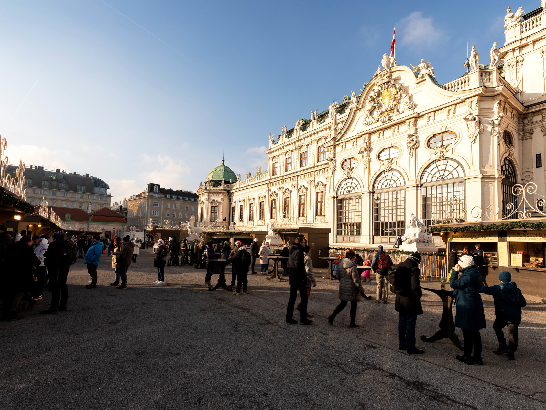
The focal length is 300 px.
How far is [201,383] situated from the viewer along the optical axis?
13.3 feet

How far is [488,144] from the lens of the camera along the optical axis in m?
15.7

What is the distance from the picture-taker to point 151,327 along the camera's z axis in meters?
6.49

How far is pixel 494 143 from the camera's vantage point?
1552 centimetres

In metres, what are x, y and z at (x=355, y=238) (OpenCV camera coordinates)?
(6.14, 2.45, 22.13)

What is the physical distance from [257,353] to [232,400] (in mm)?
1495

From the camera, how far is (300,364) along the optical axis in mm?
4711

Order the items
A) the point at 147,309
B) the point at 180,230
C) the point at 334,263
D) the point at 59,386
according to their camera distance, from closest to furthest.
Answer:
the point at 59,386 < the point at 147,309 < the point at 334,263 < the point at 180,230

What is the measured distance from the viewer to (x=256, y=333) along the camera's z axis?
617 cm

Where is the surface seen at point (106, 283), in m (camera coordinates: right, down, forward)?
(-6.35, 3.03, 12.02)

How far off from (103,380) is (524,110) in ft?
74.5

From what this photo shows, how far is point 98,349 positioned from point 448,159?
18503 mm

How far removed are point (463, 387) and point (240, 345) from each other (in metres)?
3.50

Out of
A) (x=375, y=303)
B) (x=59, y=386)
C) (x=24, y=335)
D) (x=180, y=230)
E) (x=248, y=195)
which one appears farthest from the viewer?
(x=248, y=195)

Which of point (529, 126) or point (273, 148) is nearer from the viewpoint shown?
point (529, 126)

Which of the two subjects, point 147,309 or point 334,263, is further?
point 334,263

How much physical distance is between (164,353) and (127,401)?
1.44 metres

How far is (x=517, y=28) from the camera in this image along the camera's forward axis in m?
18.2

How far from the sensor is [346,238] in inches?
897

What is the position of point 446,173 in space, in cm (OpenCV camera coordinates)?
(1018, -184, 1722)

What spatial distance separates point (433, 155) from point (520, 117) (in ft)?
18.1

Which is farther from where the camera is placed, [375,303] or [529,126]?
[529,126]

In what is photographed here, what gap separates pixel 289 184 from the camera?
117 ft
